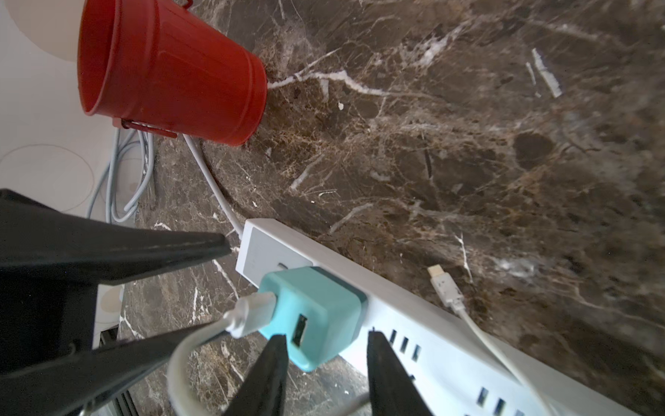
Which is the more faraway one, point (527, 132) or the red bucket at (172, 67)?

red bucket at (172, 67)

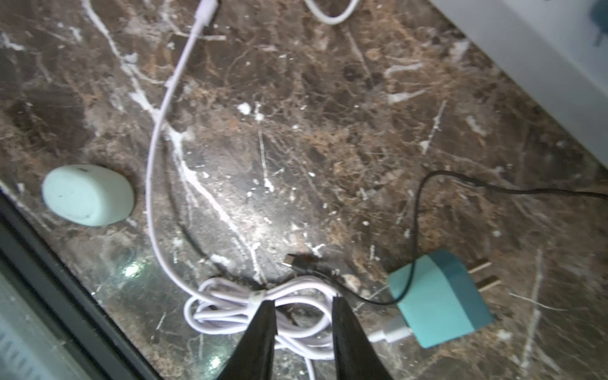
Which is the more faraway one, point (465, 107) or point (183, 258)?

point (183, 258)

